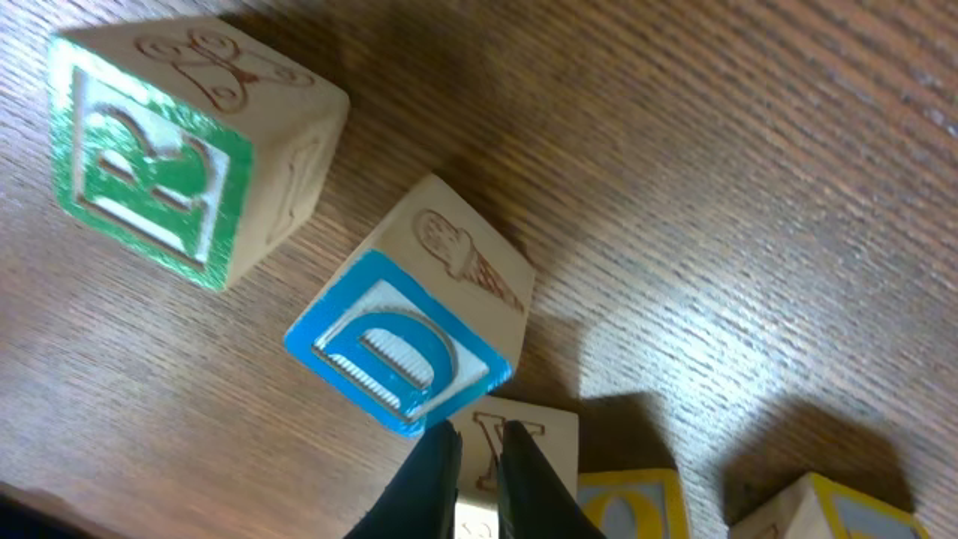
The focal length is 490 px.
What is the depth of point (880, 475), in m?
0.11
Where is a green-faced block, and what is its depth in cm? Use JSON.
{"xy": [198, 122], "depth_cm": 6.4}
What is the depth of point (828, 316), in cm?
9.4
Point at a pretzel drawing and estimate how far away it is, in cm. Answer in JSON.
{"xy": [220, 68], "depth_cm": 7.3}
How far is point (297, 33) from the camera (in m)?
0.09
